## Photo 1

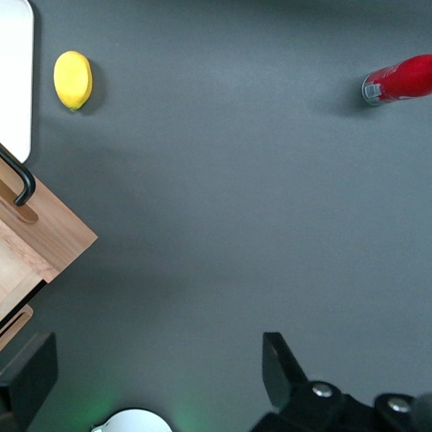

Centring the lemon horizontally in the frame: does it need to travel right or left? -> Right.
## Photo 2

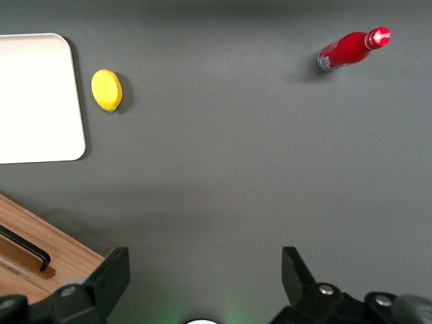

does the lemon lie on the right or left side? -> Left.
